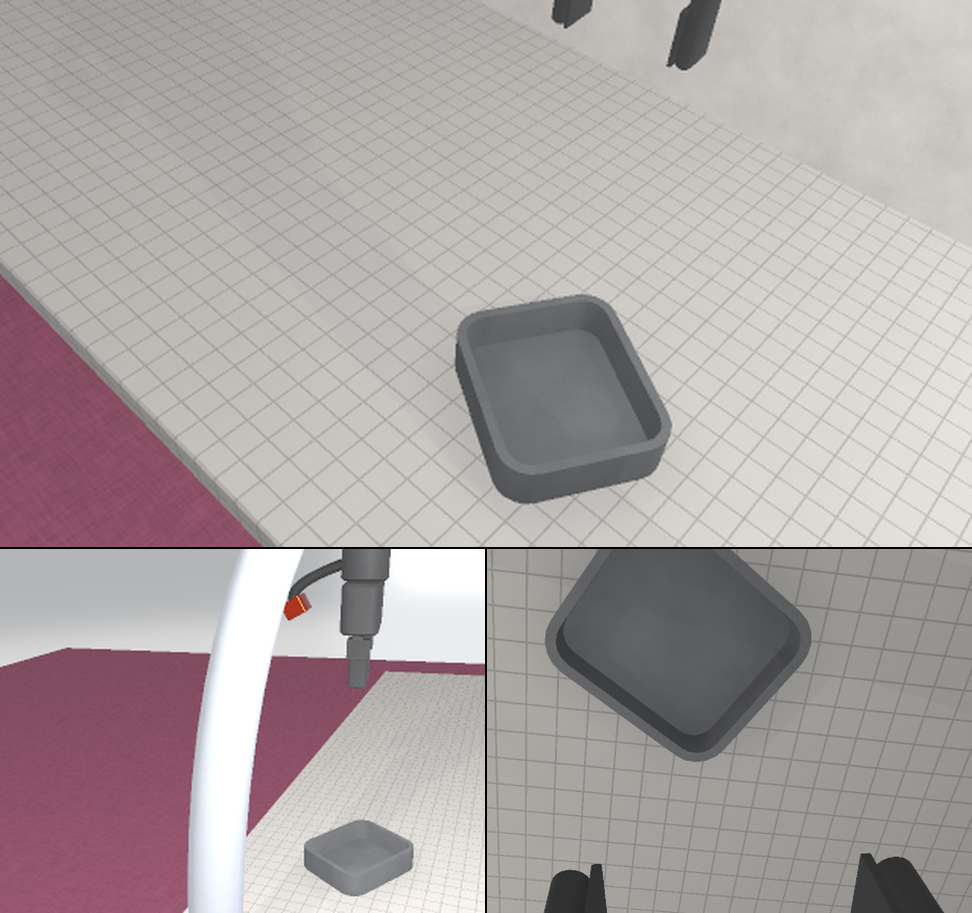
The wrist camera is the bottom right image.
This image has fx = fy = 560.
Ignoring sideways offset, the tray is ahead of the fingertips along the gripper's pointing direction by 283 millimeters.
